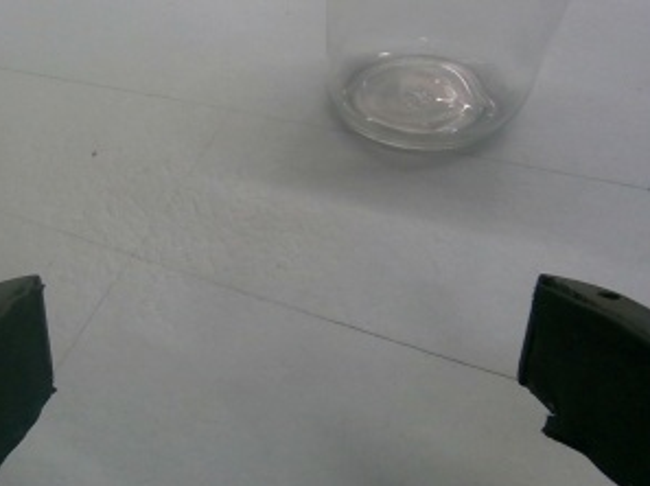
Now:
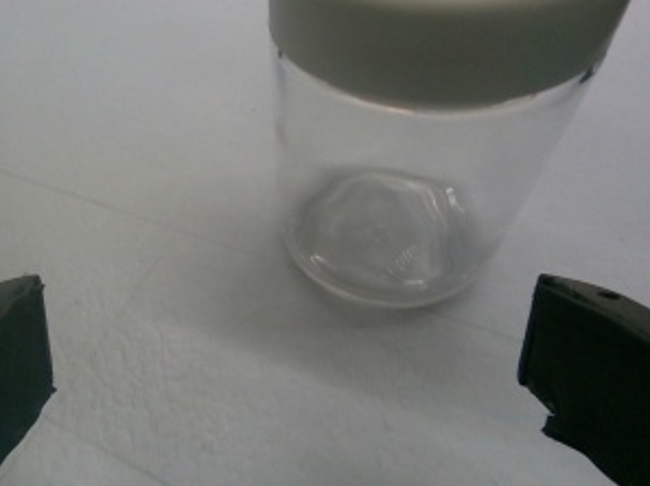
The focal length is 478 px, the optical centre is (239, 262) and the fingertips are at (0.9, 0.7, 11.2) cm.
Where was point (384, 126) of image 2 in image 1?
out of view
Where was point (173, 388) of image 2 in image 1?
[244, 226]
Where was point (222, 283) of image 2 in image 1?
[277, 147]
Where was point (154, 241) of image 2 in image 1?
[210, 120]
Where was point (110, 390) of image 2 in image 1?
[187, 232]
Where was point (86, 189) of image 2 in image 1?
[140, 85]
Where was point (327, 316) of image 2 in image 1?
[375, 164]
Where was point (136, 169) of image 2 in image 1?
[185, 66]
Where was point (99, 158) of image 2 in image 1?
[148, 61]
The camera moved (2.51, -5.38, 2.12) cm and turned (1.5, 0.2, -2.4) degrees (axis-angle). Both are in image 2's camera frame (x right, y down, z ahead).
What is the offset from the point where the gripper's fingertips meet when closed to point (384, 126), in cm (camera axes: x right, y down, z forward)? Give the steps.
Match in image 1: out of view, so can't triangulate
Depth by eye ≈ 15.3 cm
Right of the camera = (x − centre x) × depth / focal length = (384 − 239) × 15.3 / 478 = 4.6 cm
Down from the camera = (y − centre y) × depth / focal length = (126 − 262) × 15.3 / 478 = -4.4 cm
Offset = (right, down, depth) − fingertips = (4.6, -4.4, 15.3) − (0.9, 0.7, 11.2) = (3.7, -5.1, 4.1) cm
Between the fingers? no
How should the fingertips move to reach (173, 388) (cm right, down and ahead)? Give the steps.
Match in image 1: (244, 226)
Lens distortion: small
With the camera's turn undone = (244, 226) rotated by (-1.5, -0.2, 2.4) degrees = (244, 239)
Parallax in y = 239 − 388 = -149 px
Pixels from centre = 239 − 262 = -23 px
Depth = (focal length × move down − pixels from centre × move ahead) / parallax = (478 × (-5.38) − (-23) × 2.12) / (-149) = (-2571.64 − (-48.76)) / (-149) = -2522.88 / (-149) = 16.9 cm
Right of the camera = (x − centre x) × depth / focal length = (173 − 239) × 16.9 / 478 = -2.3 cm
Down from the camera = (y − centre y) × depth / focal length = (388 − 262) × 16.9 / 478 = 4.5 cm
Offset = (right, down, depth) − fingertips = (-2.3, 4.5, 16.9) − (0.9, 0.7, 11.2) = (-3.2, 3.8, 5.7) cm
Between the fingers? no
